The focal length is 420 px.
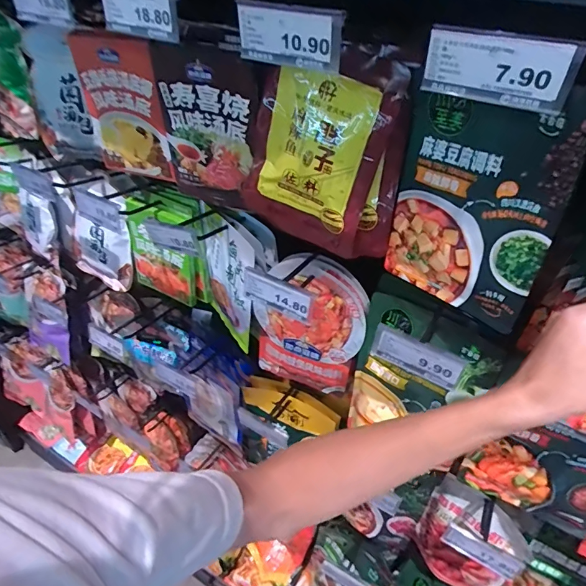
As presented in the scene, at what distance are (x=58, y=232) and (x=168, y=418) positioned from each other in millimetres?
556

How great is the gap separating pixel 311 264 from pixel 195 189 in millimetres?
211

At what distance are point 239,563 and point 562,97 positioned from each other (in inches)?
52.65

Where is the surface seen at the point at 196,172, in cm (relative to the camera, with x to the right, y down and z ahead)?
(-13.9, -17.5, 60.8)

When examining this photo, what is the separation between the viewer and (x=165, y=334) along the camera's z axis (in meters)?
0.944

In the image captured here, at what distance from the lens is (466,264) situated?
44.5 cm

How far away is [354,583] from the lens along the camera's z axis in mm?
850

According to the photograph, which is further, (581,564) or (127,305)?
(127,305)

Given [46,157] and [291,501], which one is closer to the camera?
[291,501]

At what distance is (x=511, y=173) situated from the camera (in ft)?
1.246

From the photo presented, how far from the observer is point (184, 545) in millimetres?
274

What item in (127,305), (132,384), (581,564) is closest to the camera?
(581,564)

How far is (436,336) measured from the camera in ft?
1.763

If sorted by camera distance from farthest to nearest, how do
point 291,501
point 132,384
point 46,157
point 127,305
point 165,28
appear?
point 132,384 → point 127,305 → point 46,157 → point 165,28 → point 291,501

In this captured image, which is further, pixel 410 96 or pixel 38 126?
pixel 38 126

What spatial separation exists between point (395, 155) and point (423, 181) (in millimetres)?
43

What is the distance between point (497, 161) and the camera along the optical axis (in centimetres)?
38.6

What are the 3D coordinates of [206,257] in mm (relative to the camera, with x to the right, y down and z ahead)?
(-157, -64, 766)

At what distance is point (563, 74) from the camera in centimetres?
27.1

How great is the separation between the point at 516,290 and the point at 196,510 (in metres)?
0.351

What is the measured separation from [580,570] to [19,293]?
133.0 cm

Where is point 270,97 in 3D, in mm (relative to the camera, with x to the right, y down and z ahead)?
(-26, -227, 487)

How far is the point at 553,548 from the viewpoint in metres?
0.687
